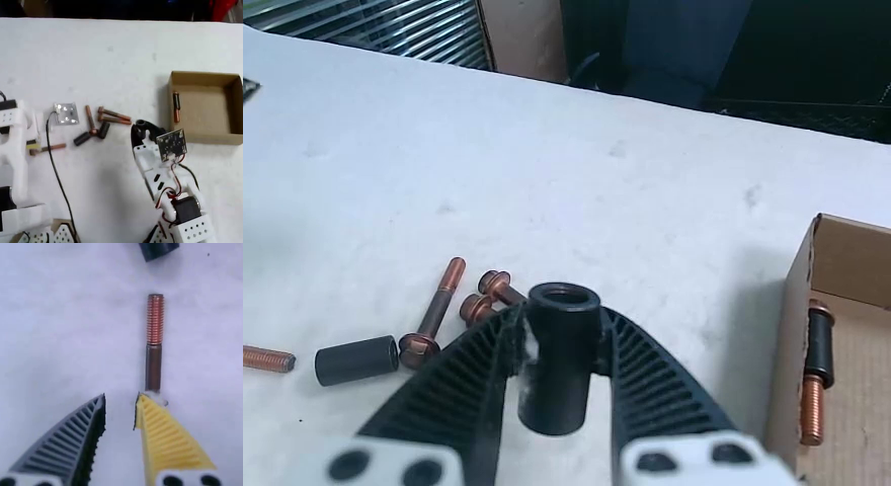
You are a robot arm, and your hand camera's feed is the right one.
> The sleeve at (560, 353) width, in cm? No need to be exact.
2cm.
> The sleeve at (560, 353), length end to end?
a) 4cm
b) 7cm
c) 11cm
a
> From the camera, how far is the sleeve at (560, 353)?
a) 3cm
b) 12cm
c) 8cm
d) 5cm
b
